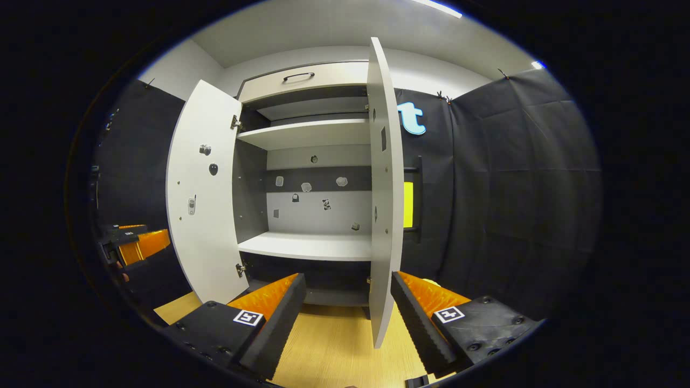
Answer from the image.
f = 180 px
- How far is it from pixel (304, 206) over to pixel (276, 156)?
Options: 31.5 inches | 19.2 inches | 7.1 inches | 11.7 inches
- 11.7 inches
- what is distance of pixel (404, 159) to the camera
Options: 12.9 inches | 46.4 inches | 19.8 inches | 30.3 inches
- 30.3 inches
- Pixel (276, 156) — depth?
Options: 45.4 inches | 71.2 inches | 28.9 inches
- 28.9 inches
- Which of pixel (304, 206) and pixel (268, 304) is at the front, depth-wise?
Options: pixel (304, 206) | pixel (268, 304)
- pixel (268, 304)
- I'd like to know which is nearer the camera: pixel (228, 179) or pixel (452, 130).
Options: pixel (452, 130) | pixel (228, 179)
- pixel (228, 179)
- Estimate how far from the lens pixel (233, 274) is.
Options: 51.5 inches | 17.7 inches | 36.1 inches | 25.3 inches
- 17.7 inches
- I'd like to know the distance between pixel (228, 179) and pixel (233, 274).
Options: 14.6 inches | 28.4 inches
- 14.6 inches
